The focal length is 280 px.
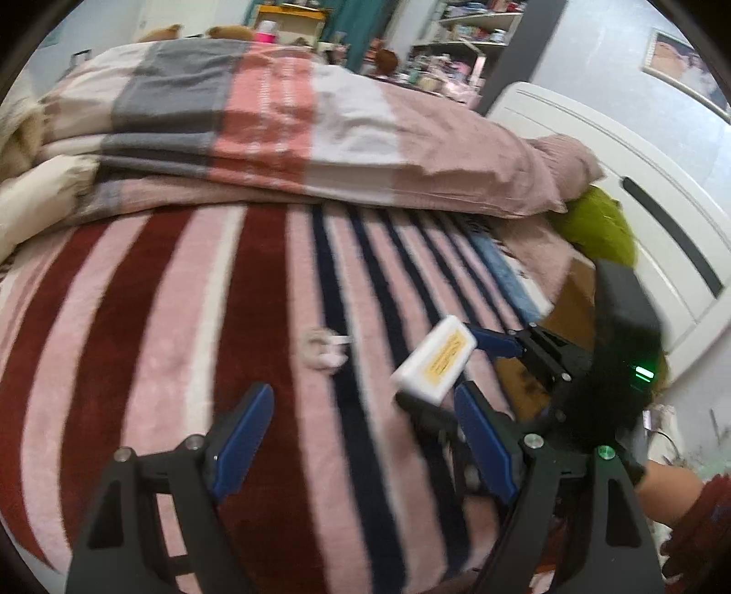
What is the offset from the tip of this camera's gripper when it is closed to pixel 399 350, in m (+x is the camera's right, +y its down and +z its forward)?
(0.039, 0.010, 0.175)

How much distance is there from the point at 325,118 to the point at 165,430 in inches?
19.13

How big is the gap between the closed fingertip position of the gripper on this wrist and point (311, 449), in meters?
0.112

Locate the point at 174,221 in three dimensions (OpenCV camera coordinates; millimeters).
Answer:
(-266, -123, 314)

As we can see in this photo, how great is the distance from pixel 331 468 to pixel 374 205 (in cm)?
46.9

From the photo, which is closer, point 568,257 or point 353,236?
point 353,236

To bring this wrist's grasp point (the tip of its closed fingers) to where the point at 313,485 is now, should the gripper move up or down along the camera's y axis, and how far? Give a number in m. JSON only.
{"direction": "down", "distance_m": 0.099}

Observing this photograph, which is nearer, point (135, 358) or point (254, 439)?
point (254, 439)

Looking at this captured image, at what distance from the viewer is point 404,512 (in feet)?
0.609

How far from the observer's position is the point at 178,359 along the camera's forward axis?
0.206m

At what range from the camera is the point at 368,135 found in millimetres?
419

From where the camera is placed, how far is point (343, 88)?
1.363 feet

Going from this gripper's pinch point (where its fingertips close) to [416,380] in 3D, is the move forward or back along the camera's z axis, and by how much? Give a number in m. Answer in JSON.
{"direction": "forward", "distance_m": 0.044}

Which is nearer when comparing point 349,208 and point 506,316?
point 506,316

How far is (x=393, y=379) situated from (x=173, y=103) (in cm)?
48.1

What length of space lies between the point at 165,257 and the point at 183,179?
0.471 ft

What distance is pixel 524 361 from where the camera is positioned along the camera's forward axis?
196 millimetres

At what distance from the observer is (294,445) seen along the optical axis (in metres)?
0.197

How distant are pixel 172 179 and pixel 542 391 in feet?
1.858

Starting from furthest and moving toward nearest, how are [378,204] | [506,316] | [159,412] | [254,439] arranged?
[378,204], [506,316], [159,412], [254,439]

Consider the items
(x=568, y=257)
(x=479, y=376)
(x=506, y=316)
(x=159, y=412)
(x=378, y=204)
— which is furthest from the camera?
(x=568, y=257)

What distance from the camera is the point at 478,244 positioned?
0.582 m

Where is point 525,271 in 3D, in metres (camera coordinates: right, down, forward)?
(0.376, -0.089, 0.575)

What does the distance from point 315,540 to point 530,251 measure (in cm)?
67.7

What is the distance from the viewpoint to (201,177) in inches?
13.00

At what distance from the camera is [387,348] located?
30.1cm

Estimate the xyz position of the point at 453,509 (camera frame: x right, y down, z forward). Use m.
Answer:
(0.081, 0.181, 0.197)
